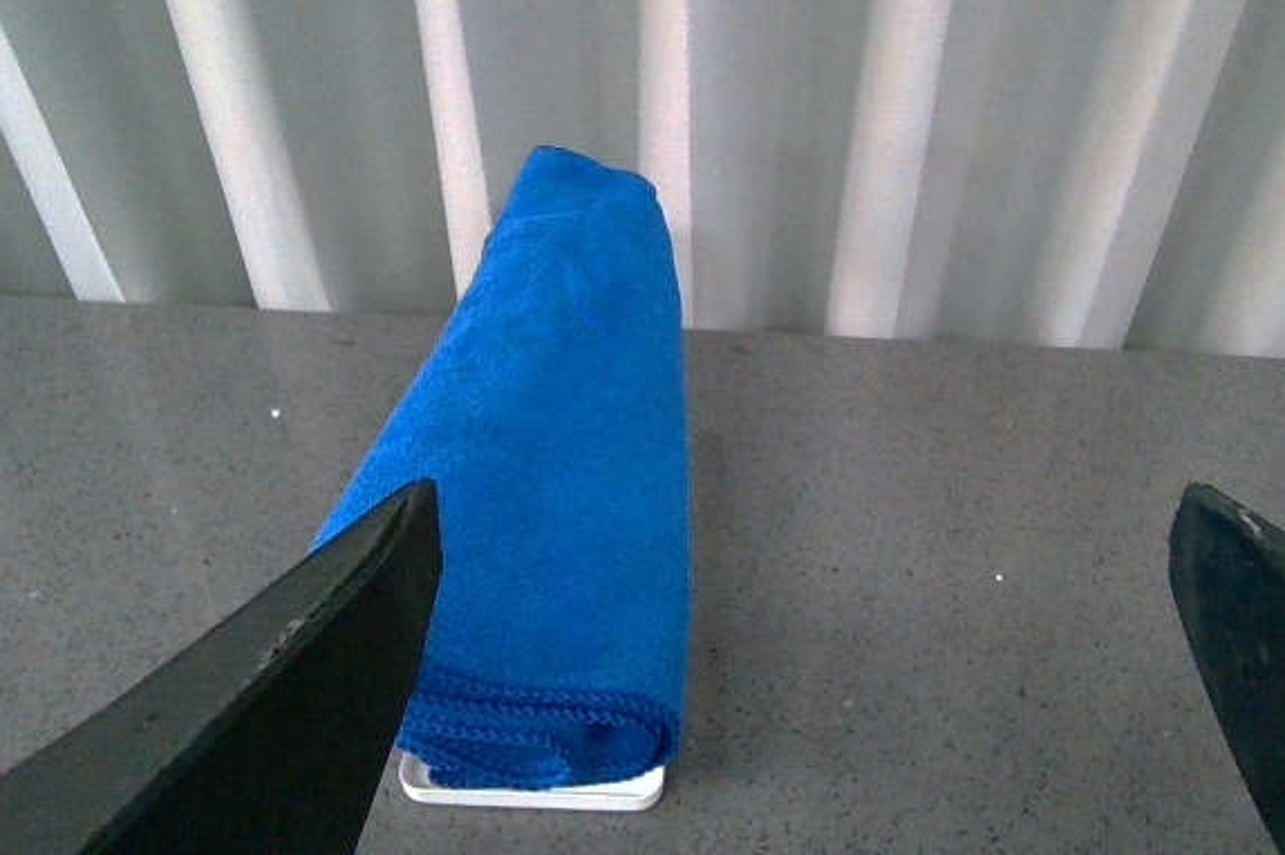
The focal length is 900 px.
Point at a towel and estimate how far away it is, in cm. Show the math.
Pixel: (549, 453)
Opposite edges: (350, 478), (688, 478)
Size in pixels = 688 − 350 = 338 px
True size ≈ 12.9 cm
Depth = focal length × true size / size in pixels = 900 × 12.9 / 338 = 34.3 cm
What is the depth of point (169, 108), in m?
0.628
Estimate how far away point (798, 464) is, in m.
0.552
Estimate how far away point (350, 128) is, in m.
0.638
